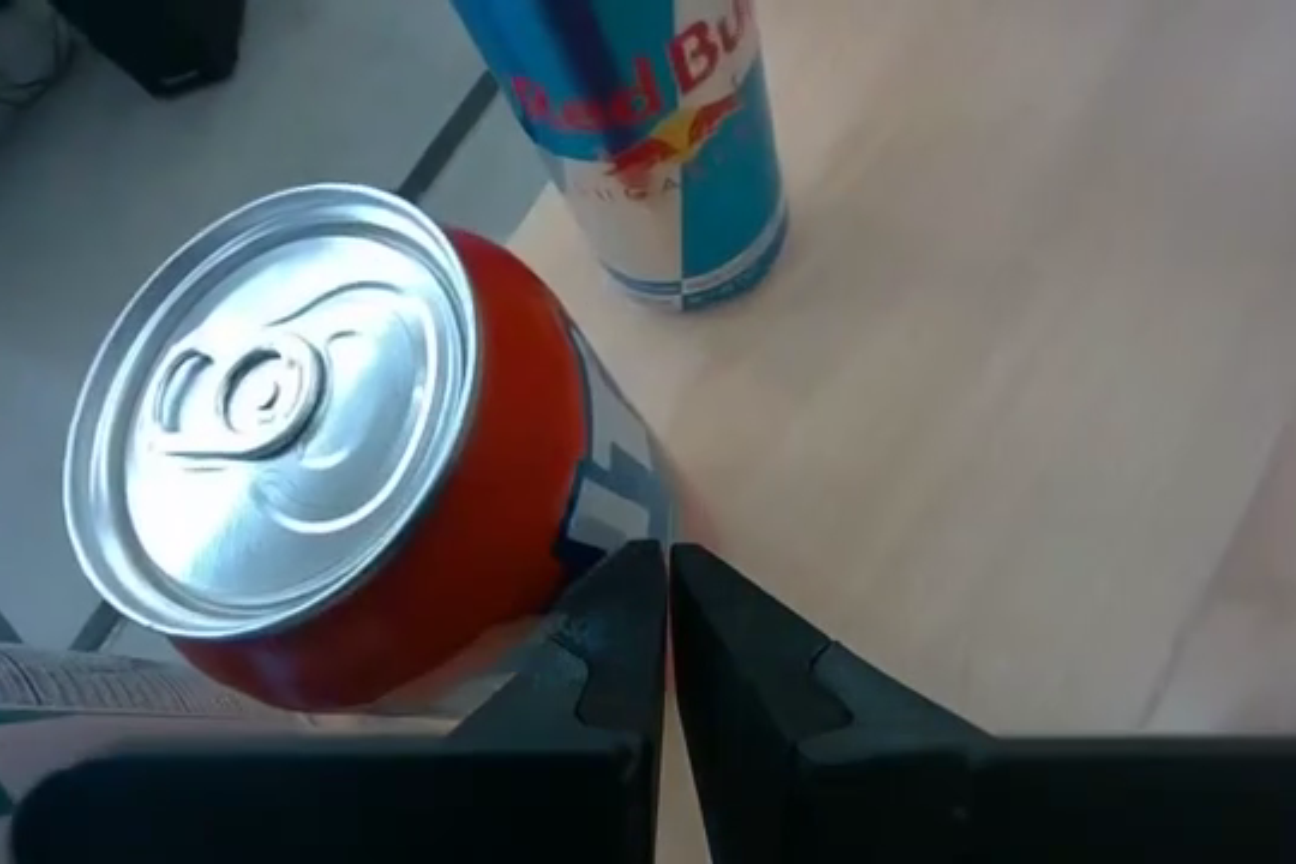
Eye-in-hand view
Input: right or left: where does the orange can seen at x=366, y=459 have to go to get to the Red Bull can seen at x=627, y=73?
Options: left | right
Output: right
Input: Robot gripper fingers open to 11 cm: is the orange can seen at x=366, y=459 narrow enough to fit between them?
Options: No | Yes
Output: Yes
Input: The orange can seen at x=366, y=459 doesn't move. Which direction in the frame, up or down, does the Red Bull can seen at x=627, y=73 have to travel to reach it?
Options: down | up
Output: down
